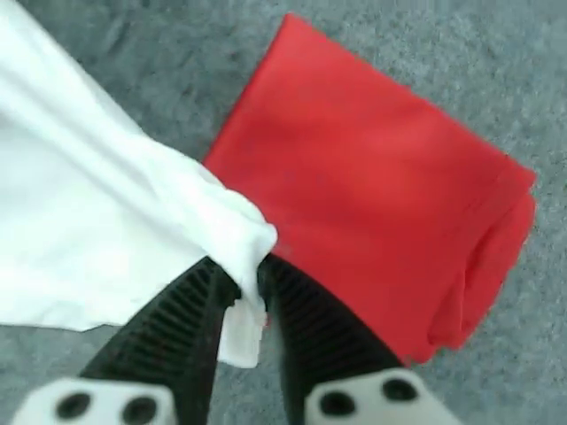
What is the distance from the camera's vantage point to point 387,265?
21.5 centimetres

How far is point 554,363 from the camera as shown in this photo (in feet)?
0.911

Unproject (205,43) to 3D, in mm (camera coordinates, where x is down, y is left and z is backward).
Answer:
(-79, 35, -195)

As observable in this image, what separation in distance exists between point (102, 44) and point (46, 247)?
9.6 centimetres

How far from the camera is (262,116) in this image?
0.644 ft

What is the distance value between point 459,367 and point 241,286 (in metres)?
0.201

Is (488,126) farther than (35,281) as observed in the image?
Yes

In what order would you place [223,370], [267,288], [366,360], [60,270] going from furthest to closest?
[223,370] → [60,270] → [267,288] → [366,360]

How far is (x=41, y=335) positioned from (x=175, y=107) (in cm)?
13.2

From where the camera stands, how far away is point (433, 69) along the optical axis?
0.222 metres

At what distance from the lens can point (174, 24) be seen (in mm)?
191

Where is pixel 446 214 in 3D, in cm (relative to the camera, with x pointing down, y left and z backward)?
(0.4, -9.0, -21.6)

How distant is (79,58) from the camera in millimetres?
185

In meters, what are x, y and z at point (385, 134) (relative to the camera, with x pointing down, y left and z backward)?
(-0.038, -0.055, -0.206)

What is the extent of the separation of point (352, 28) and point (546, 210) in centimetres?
16.7

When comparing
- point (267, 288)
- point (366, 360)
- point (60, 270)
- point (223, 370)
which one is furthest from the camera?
point (223, 370)

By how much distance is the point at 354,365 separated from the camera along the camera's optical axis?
0.085 meters

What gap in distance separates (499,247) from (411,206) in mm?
58

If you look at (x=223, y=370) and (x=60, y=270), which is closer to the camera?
(x=60, y=270)

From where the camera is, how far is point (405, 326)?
0.725 ft

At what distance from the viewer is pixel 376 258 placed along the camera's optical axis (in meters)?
0.214

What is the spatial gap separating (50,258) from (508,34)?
0.877 feet

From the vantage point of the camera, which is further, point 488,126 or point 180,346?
point 488,126
